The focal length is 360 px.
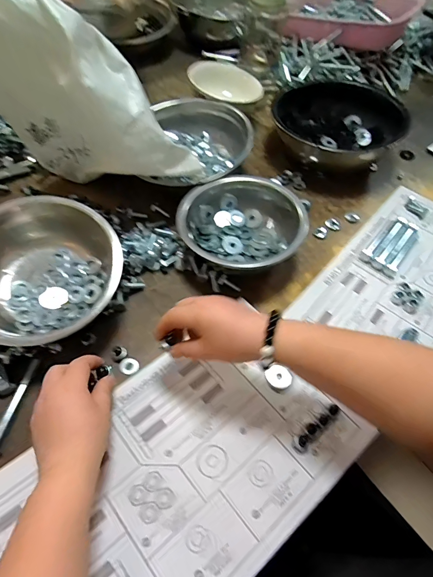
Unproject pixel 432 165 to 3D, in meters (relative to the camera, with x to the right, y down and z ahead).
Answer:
(0.424, -0.241, 0.699)

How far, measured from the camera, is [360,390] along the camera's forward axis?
0.296m

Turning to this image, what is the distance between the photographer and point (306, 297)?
1.628 ft

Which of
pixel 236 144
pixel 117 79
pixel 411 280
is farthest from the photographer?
pixel 236 144

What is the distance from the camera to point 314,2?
96.5 cm

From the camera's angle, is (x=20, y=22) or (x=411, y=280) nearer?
(x=20, y=22)

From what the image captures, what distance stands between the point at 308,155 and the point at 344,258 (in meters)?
0.216

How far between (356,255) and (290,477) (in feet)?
1.099

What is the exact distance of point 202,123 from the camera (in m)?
0.675

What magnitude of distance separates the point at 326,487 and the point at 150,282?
324 mm

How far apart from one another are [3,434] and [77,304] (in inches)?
6.24

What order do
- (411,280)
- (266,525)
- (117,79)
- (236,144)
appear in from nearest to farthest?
(266,525), (117,79), (411,280), (236,144)

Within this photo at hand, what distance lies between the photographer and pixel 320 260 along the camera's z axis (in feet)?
1.769

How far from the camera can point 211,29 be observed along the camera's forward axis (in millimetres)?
870

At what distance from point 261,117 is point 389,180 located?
29.2cm

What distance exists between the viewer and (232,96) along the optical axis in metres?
0.706

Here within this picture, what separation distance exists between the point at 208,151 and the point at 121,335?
37.9 centimetres

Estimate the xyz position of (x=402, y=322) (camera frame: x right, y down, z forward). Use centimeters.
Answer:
(25.3, 4.6, 48.5)

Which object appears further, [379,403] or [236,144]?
[236,144]

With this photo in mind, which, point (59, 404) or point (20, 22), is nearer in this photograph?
point (59, 404)

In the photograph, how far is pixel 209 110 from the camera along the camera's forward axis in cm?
61.6

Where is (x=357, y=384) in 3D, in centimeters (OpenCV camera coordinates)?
(11.7, 8.0, 29.6)

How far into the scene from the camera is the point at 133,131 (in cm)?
44.1
